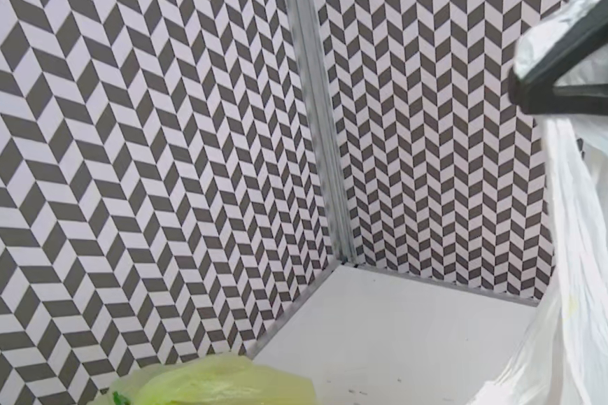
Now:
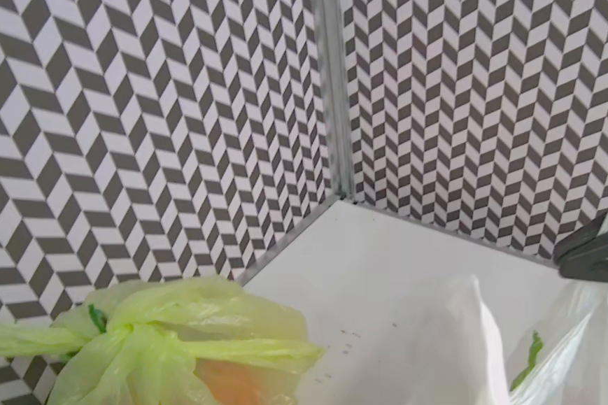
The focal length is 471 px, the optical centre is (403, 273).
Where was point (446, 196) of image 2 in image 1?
[441, 251]
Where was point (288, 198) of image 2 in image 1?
[292, 268]
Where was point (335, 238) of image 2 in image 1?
[339, 301]
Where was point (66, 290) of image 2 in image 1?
[91, 379]
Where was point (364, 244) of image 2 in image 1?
[367, 304]
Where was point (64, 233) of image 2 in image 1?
[88, 327]
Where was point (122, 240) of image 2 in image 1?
[141, 326]
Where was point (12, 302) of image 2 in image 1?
[43, 395]
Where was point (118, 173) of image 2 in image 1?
[134, 265]
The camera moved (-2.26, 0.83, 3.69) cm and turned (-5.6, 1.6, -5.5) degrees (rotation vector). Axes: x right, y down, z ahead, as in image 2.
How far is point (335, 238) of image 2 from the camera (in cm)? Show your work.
Same point in image 1: (339, 301)
Lens distortion: small
Corrected for the turn = (339, 301) rotated by (5.6, -1.6, 5.5) degrees = (325, 248)
Parallax in x = 325 - 335 = -10 px
Pixels from centre = 325 - 403 = -78 px
Depth = (focal length · move right - pixels from centre · move ahead) / parallax = (471 · (-2.26) - (-78) · 3.69) / (-10) = (-1064.46 - (-287.82)) / (-10) = -776.64 / (-10) = 77.7 cm
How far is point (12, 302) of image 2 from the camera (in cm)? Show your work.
Same point in image 1: (43, 395)
Lens distortion: small, but non-square pixels can throw off triangulation
Depth ≈ 44.1 cm
